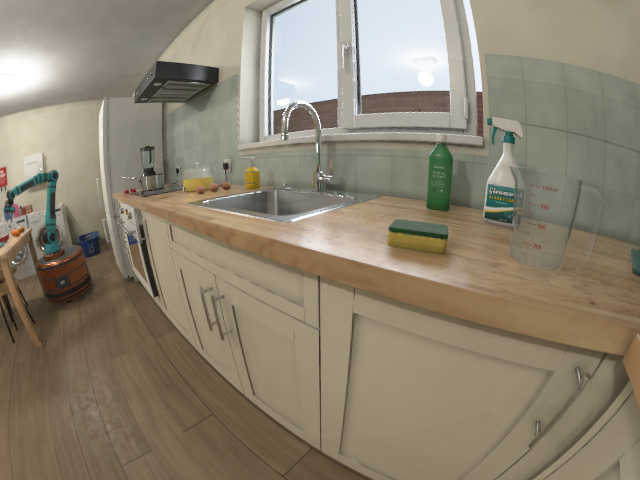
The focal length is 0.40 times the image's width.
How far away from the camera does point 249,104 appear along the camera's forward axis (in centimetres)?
135.5

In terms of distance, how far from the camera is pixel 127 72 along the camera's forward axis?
2076 millimetres

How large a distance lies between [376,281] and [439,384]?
230 mm

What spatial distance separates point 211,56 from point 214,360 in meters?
1.941

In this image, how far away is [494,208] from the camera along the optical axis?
1.689 ft

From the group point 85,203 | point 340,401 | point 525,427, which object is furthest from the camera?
point 85,203

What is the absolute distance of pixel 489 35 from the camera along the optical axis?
50.7cm

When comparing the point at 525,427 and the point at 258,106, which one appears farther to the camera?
the point at 258,106

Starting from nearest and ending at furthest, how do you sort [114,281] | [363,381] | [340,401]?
[363,381], [340,401], [114,281]

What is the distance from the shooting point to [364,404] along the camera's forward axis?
470 mm

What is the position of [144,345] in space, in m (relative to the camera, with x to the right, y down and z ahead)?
(-1.144, 0.688, 1.273)

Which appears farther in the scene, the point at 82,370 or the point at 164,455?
the point at 82,370

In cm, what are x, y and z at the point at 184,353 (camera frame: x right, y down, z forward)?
(-81.9, 68.6, 127.2)

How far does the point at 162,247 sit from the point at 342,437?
108.1 cm

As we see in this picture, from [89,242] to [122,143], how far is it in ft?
6.317

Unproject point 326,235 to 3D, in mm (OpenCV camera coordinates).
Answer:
(12, -8, 448)

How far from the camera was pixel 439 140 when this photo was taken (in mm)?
619

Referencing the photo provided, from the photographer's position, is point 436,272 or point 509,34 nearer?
point 436,272

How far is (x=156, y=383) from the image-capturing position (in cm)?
100.9

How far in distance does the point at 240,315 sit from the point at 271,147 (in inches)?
34.77

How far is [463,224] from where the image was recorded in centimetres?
52.8

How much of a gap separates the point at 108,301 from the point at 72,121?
322.0 centimetres

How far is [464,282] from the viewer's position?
265 mm
